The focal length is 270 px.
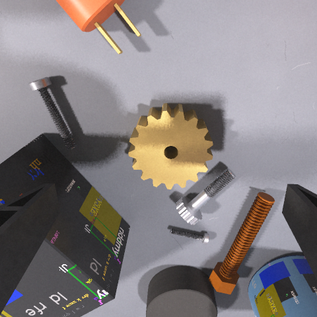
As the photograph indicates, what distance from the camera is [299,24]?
0.137 m

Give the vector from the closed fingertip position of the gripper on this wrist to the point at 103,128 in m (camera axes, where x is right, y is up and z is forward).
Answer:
(-0.039, 0.036, 0.048)

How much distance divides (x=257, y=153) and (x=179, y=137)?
5.8 centimetres

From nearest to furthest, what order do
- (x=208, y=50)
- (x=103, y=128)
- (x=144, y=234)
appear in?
(x=208, y=50)
(x=103, y=128)
(x=144, y=234)

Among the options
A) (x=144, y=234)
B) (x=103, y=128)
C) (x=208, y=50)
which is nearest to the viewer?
(x=208, y=50)

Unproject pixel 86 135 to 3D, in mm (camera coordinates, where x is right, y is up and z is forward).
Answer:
(-44, 14, 168)

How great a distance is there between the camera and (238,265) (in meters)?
0.189

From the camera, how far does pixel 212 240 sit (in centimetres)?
19.8

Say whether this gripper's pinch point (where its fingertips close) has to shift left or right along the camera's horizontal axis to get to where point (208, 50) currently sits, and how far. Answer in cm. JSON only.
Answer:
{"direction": "right", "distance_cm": 2.2}

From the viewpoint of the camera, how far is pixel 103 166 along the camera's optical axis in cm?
17.6

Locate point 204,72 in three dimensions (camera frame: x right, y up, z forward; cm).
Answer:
(2.6, 4.9, 15.0)

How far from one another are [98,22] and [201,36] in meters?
0.053

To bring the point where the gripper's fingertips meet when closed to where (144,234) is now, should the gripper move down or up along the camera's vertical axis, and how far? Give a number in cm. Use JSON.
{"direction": "down", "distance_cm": 3.9}

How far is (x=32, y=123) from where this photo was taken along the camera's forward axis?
0.545 feet

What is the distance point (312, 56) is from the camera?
14.3cm

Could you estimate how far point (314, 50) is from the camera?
14.2cm

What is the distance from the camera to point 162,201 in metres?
0.185

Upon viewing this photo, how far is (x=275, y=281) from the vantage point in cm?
18.4

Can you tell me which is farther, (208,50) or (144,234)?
(144,234)

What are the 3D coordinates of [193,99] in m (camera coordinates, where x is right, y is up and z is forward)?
(0.020, 0.035, 0.156)

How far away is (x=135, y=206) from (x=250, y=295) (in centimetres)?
11.6

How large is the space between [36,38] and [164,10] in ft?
0.227

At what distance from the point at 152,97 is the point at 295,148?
3.78 inches

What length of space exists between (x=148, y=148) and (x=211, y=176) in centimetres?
5.2

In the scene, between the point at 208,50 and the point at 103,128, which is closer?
the point at 208,50
